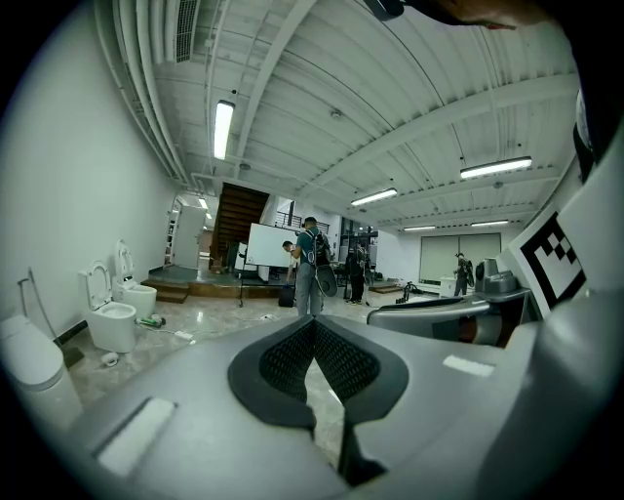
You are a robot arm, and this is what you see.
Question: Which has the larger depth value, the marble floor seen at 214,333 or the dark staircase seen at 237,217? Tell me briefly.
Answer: The dark staircase is more distant.

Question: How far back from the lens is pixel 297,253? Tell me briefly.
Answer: It's 1.89 meters away.

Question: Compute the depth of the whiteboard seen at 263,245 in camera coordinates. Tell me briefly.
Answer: It's 2.72 meters away.

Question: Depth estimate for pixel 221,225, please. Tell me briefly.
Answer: Pixel 221,225 sits about 3.54 meters away.

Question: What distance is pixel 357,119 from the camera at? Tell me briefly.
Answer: 1.41 meters or so.

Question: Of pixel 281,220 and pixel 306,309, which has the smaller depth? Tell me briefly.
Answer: Going with pixel 306,309.

